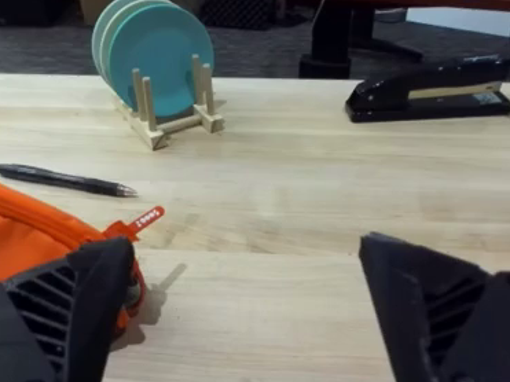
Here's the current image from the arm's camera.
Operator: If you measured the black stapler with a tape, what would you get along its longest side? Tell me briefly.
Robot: around 15.9 centimeters
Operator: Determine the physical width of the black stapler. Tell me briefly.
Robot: Close to 5.8 centimeters.
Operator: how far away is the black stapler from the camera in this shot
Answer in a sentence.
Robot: It's 54.4 centimeters away.
